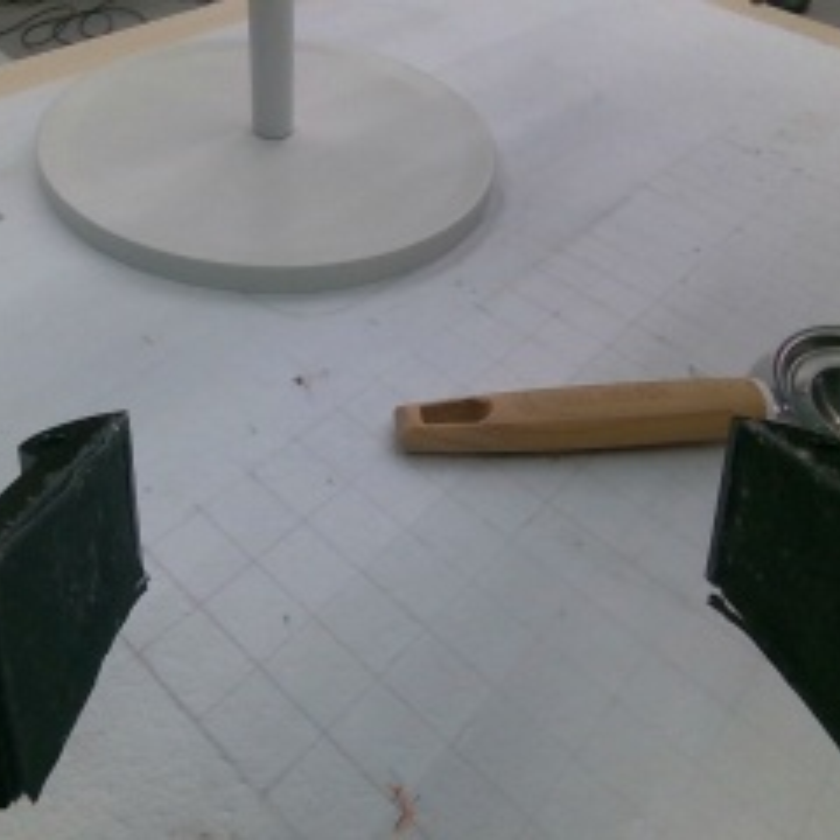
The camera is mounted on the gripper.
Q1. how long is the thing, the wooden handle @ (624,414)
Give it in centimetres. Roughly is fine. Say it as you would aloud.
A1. twelve centimetres

